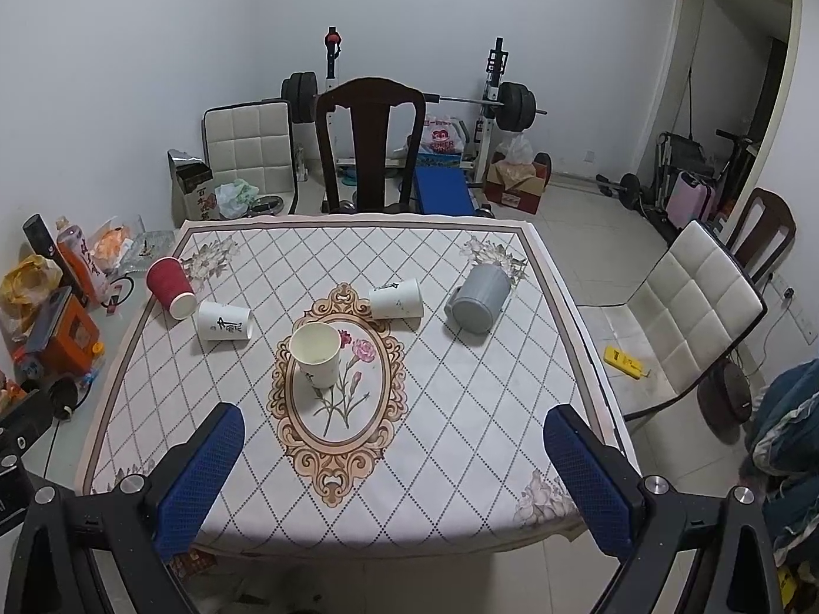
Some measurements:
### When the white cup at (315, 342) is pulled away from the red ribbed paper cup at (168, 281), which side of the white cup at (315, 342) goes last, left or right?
left

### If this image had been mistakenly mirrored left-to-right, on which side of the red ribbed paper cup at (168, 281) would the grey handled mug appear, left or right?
left

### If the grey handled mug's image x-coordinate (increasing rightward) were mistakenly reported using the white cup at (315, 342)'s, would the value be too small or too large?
too small

